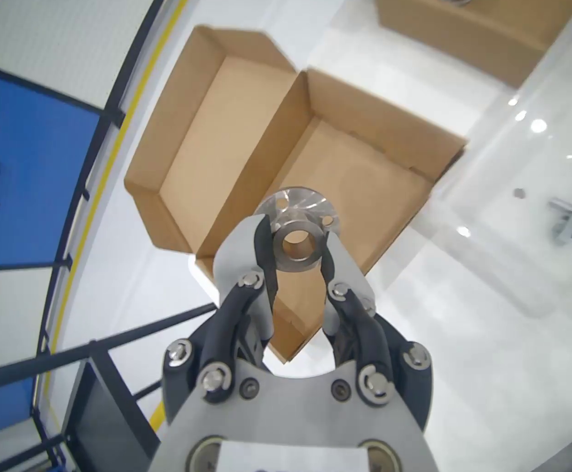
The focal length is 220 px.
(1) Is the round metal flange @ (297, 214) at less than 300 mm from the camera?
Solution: Yep
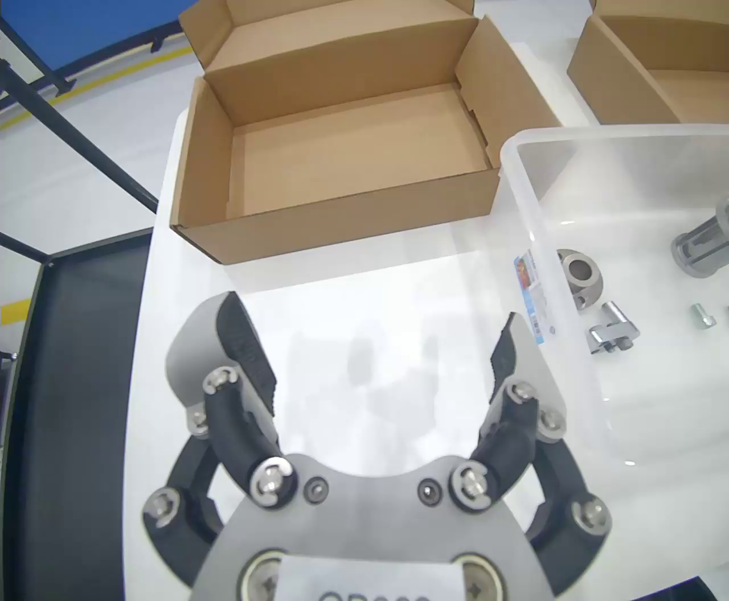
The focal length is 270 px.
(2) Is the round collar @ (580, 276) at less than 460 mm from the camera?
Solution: Yep
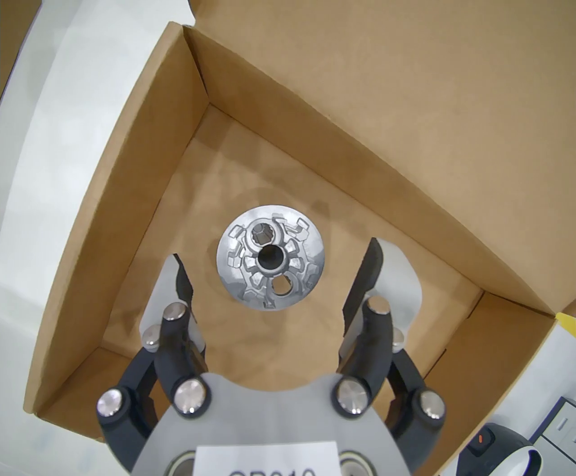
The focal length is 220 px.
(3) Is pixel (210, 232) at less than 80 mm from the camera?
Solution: Nope
